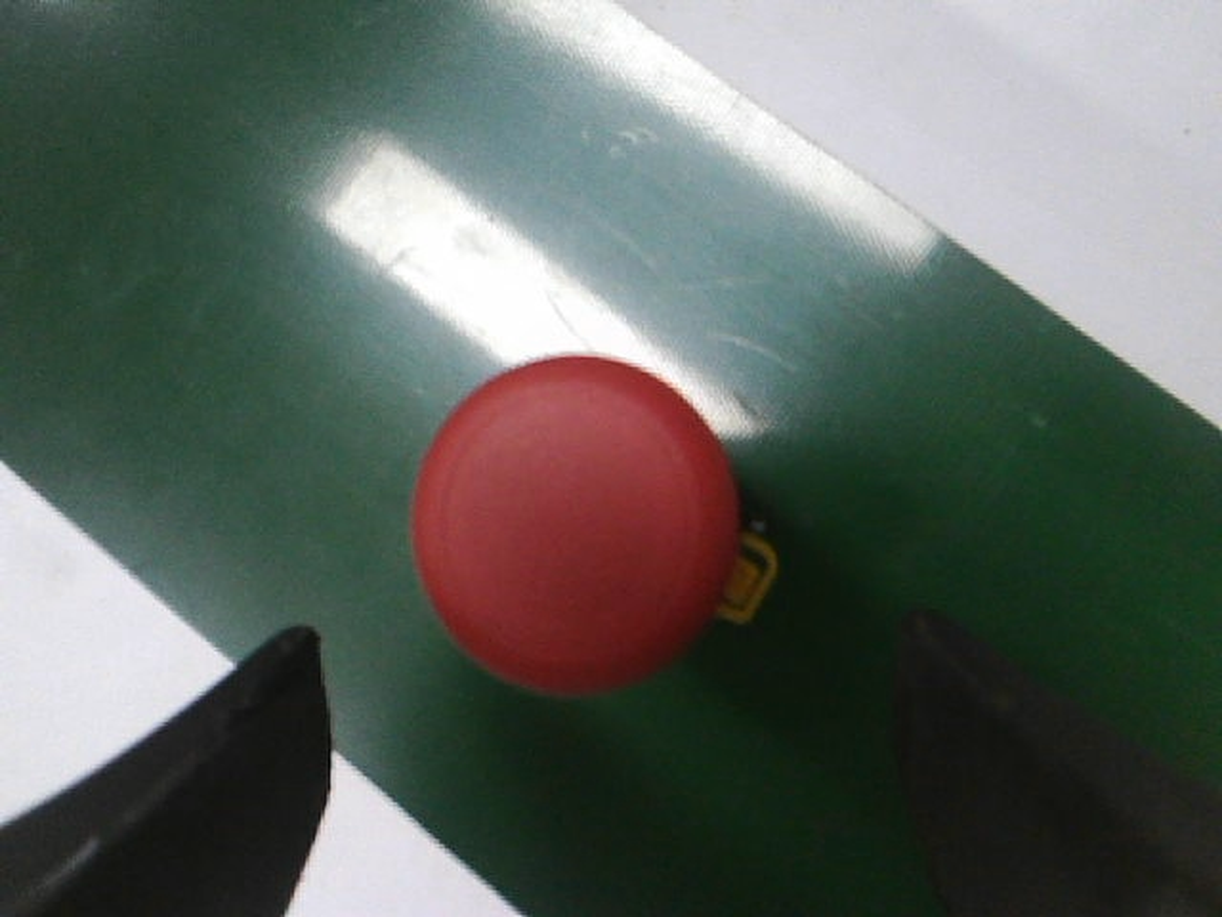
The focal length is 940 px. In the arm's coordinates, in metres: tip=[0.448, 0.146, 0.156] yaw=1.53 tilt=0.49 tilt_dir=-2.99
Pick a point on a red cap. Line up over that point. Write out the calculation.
Red cap: at (573, 520)
Going straight down, the gripper lands at: (629, 694)
Gap right in the image ≈ -0.006 m
Gap up in the image ≈ 0.022 m
Image right, in the arm's axes = (cos(yaw), sin(yaw)) = (cos(1.53), sin(1.53)) = (0.041, 0.999)
Image up, in the arm's axes = (-sin(yaw), cos(yaw)) = (-0.999, 0.041)
Move = gap right × image right + gap up × image up = -0.006 × (0.041, 0.999) + 0.022 × (-0.999, 0.041) = (-0.022, -0.005) m
New position = tip + move = (0.448, 0.146) + (-0.022, -0.005) = (0.426, 0.141) m
Length of the move = √((-0.022)² + (-0.005)²) = 0.023 m
Already lined up (within 0.02 m)? 0.023 ≥ 0.02, so no
